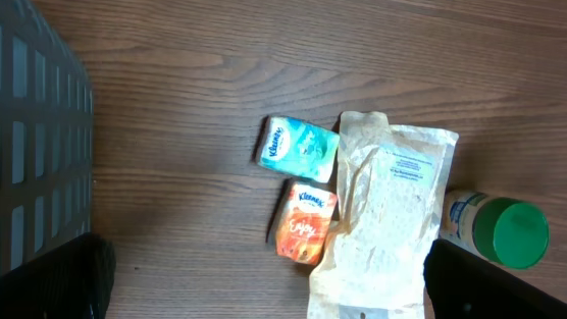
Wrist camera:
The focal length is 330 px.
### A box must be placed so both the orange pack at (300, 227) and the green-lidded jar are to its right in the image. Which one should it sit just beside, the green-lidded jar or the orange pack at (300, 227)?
The orange pack

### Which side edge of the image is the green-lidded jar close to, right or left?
Right

